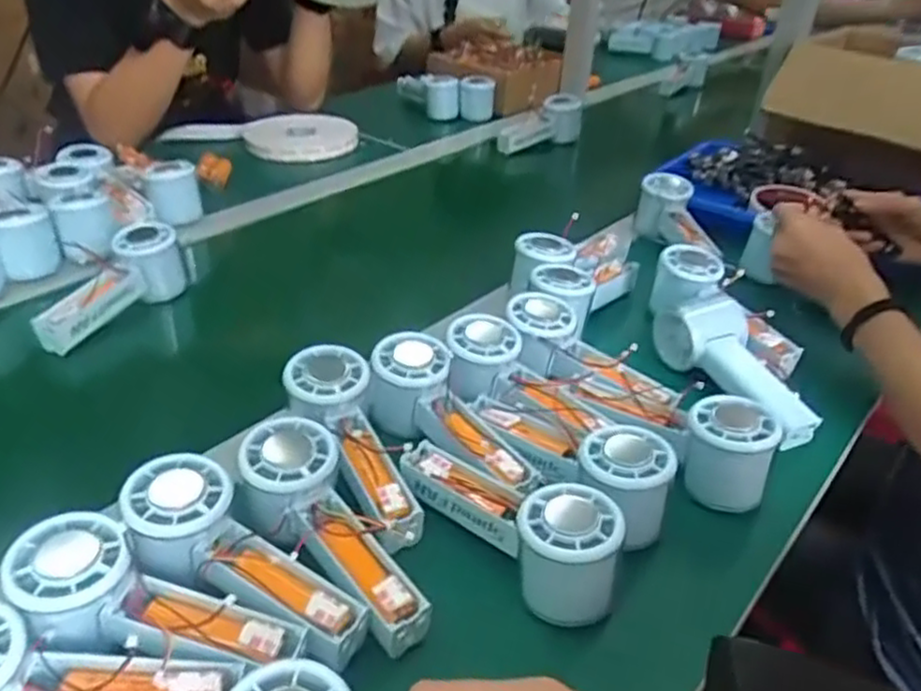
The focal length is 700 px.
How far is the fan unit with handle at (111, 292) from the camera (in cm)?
62.8
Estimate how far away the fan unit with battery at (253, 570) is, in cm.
38.3
